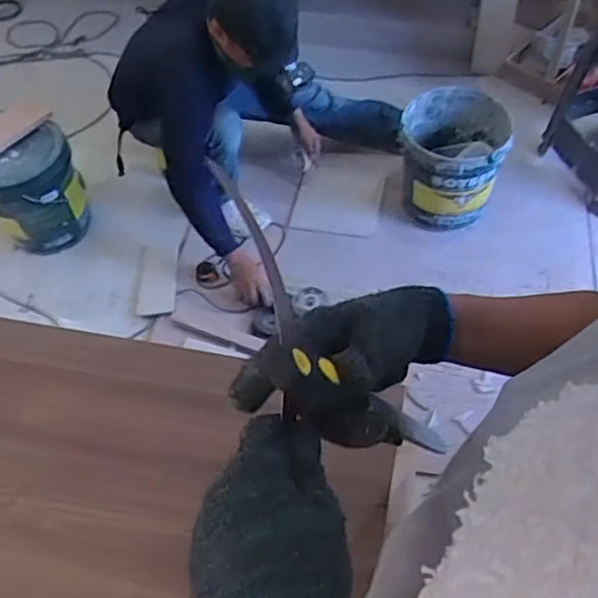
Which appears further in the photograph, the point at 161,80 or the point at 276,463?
the point at 161,80

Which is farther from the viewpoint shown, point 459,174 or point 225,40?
point 459,174

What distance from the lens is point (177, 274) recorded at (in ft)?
5.672

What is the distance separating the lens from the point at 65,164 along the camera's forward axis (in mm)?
1755

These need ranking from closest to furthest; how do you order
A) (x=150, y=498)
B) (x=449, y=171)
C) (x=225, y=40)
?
(x=150, y=498), (x=225, y=40), (x=449, y=171)

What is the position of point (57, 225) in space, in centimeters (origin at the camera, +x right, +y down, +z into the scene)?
(-68.3, -20.7, 179.5)

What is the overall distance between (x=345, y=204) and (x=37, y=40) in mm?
1602

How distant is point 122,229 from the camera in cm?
180.9

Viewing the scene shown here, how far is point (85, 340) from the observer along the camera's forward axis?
2.490 feet

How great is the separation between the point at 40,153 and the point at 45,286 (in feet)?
1.250

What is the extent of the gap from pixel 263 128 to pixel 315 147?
178 mm

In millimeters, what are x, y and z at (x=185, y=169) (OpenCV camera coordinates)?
(-286, -327, 1597)

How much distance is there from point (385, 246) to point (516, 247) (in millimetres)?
352

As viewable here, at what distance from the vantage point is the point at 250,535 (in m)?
0.300

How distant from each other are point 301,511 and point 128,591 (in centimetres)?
37.6

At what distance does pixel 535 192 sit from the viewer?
5.680 feet

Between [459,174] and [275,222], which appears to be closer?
[459,174]

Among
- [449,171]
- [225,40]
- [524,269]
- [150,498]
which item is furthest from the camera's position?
[524,269]

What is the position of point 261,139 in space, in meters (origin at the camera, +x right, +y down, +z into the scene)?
(-0.114, -0.485, 1.931)

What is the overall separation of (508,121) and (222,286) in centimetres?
89.8

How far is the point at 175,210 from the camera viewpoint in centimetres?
176.0

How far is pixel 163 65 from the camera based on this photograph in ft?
4.726

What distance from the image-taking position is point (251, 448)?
33.7cm
